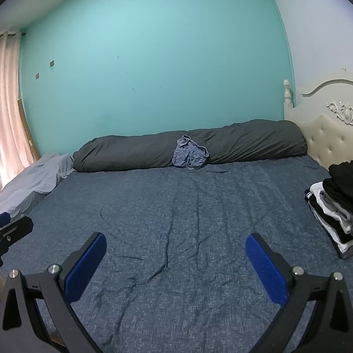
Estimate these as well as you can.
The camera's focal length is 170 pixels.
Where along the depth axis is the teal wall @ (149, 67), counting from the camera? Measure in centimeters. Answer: 109.8 cm.
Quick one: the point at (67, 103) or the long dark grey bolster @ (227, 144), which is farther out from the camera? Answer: The point at (67, 103).
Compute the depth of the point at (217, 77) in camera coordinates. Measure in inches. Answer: 43.0 in.
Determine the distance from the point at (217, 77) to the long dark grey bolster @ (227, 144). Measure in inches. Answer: 22.5 in.
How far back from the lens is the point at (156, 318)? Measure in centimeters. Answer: 28.7 cm.
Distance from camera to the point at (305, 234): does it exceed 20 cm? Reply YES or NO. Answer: YES.
